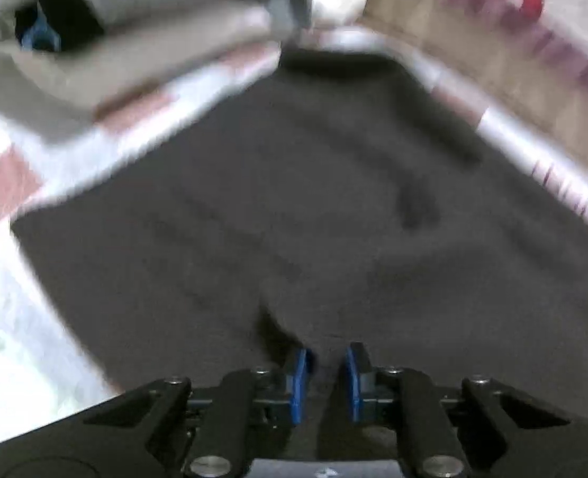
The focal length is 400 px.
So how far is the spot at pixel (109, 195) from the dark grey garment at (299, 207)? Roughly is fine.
12 cm
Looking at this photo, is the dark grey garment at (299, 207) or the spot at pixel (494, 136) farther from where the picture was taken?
The spot at pixel (494, 136)
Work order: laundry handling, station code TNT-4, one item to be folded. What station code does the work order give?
TNT-4
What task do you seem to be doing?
Handling or folding fabric, it seems.
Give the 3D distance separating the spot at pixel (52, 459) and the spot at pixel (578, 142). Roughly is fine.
57 cm
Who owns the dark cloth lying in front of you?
Can't tell from the photo.
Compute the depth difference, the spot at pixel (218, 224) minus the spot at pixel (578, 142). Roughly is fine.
-17 cm
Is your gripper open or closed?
It is slightly open, with a narrow gap between the two fingertips.
